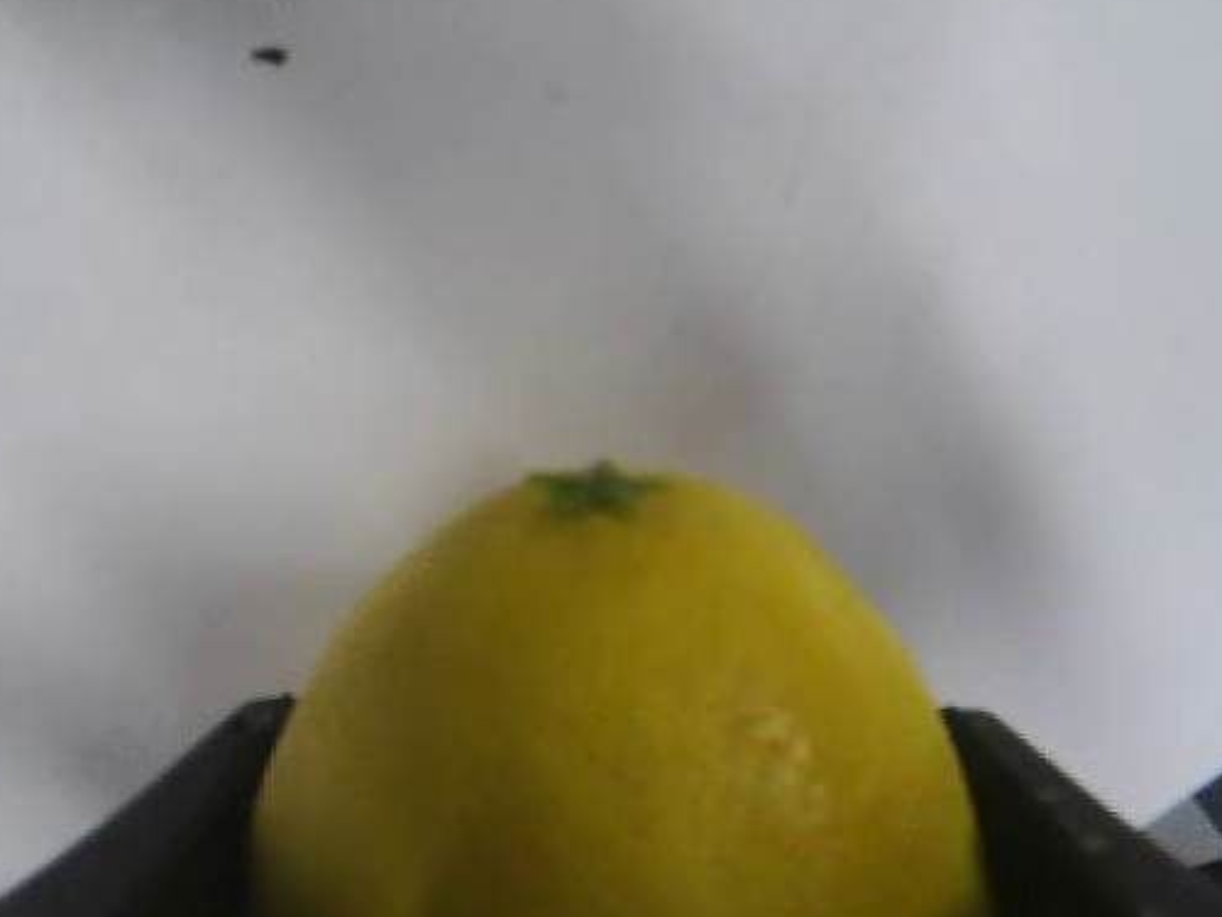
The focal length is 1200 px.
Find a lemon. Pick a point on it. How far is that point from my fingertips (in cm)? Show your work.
Where the fingertips would meet: pixel (617, 801), depth ~ 12.0 cm
Lemon: pixel (614, 827), depth ~ 8.3 cm
Forward = object depth - fingertip depth = 8.3 - 12.0 = -3.7 cm
Right of the fingertips ~ -0.1 cm
Down from the fingertips ~ -0.8 cm
Total distance = sqrt(forward**2 + right**2 + down**2) = sqrt((-3.7)**2 + (-0.1)**2 + (-0.8)**2) = 3.8 cm
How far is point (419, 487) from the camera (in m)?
0.141
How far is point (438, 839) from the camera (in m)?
0.086
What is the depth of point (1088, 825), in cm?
9.4
